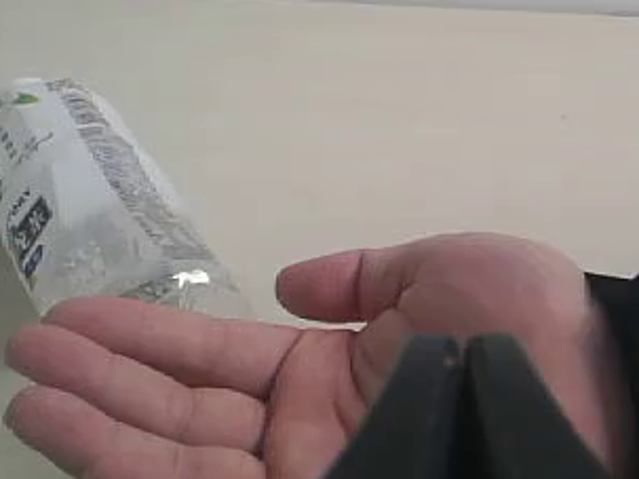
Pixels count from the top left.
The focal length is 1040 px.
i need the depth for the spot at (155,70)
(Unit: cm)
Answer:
61.9
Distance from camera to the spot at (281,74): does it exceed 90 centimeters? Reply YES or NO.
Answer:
NO
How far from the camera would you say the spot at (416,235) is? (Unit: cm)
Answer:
48.7
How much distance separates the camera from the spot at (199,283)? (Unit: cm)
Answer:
36.1
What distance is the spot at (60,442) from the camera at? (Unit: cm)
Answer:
25.1
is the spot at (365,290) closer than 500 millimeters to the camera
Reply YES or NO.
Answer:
YES
